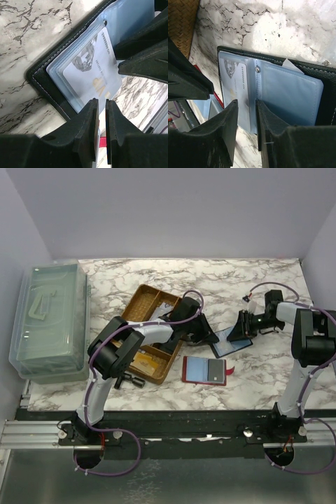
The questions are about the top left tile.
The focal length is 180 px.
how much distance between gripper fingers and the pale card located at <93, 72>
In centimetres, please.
Right now, the pale card located at <93, 72> is 3.0 centimetres from the gripper tips.
